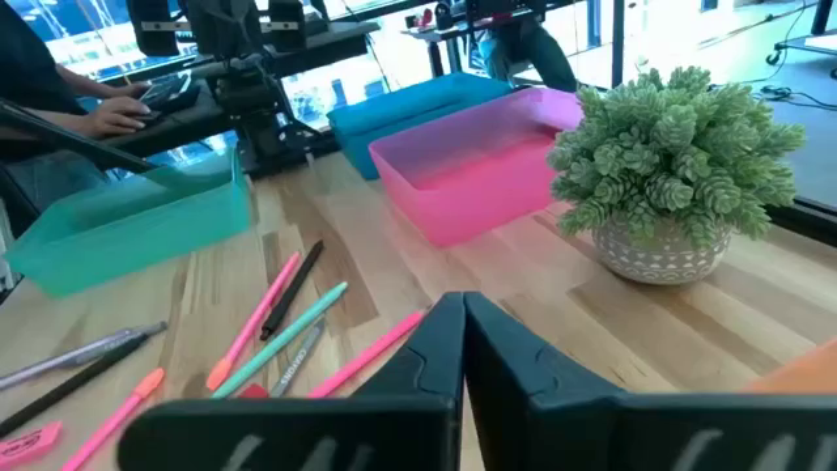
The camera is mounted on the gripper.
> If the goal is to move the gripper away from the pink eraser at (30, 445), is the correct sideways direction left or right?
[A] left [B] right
B
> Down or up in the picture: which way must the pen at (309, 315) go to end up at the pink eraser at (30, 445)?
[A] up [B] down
B
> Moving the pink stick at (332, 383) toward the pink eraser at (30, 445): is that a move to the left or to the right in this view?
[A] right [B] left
B
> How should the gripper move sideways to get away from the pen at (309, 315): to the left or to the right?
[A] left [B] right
B
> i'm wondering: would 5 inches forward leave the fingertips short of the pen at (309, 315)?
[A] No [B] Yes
B
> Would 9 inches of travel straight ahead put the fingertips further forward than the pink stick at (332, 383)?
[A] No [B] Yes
B
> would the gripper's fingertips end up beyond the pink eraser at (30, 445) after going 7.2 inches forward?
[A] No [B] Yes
B
